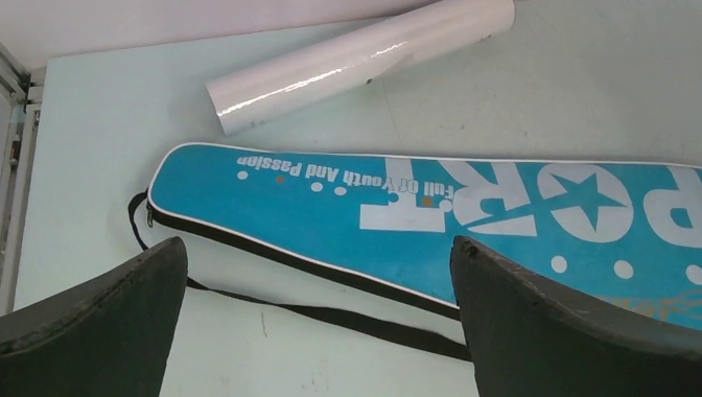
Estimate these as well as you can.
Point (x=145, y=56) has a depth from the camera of 569 mm.
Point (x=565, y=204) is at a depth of 467 mm.
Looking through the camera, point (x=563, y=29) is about 630 mm away.
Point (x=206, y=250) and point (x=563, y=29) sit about 553 mm from each other.
